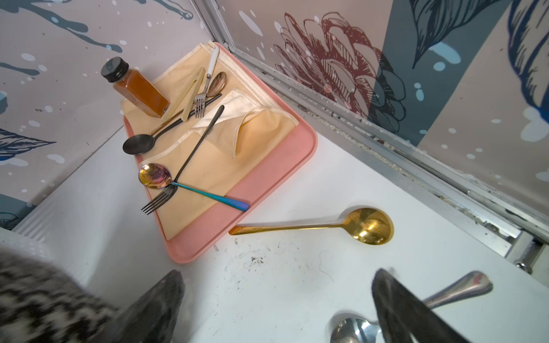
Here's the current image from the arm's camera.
Q1. From the camera's view, which side of the gold spoon at [367, 223], right or left, is farther from the gripper?
A1. right

Q2. If you spun the picture half a turn, which of the gold spoon at [367, 223] or the silver spoon at [355, 330] would sit lower in the frame?
A2. the gold spoon

